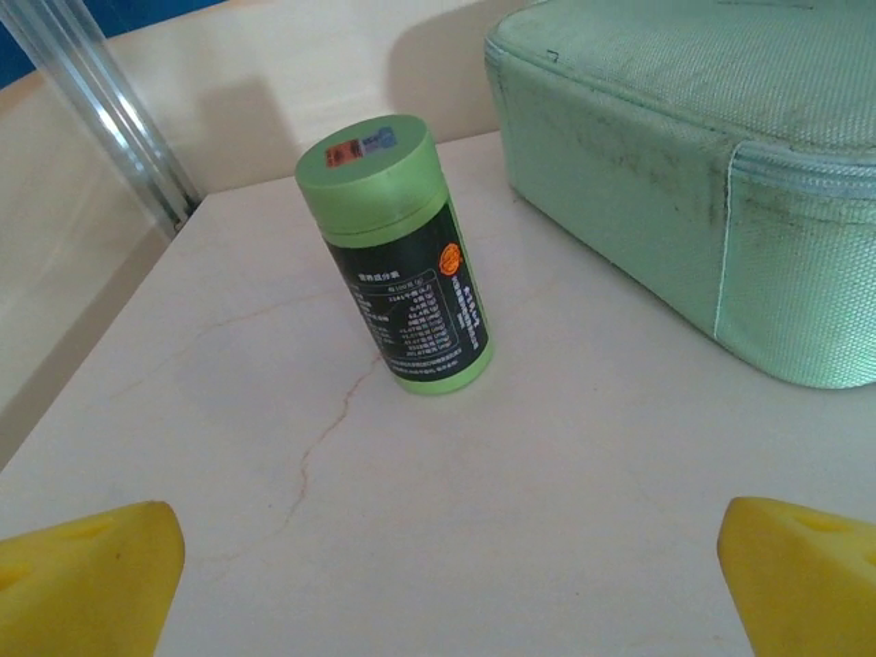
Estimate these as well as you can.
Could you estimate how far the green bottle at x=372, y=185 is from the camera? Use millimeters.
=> Close to 169mm.
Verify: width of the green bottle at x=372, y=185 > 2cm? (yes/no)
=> yes
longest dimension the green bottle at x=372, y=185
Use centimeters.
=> Roughly 11.4cm.
